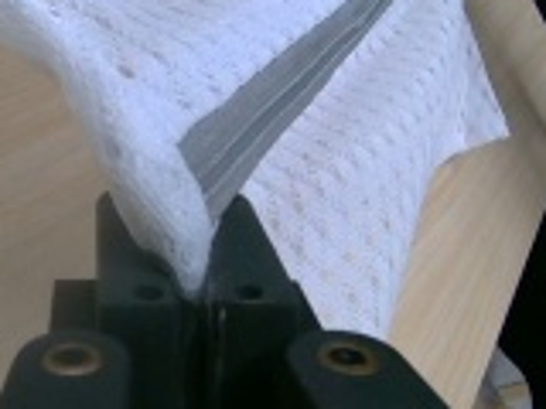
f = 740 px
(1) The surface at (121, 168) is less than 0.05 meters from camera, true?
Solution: no
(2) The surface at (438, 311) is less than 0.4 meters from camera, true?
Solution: yes
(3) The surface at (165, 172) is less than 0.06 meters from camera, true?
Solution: no
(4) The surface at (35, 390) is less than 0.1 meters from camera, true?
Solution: yes
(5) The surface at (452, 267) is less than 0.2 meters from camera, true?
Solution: no
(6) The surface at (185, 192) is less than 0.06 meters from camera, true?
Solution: no
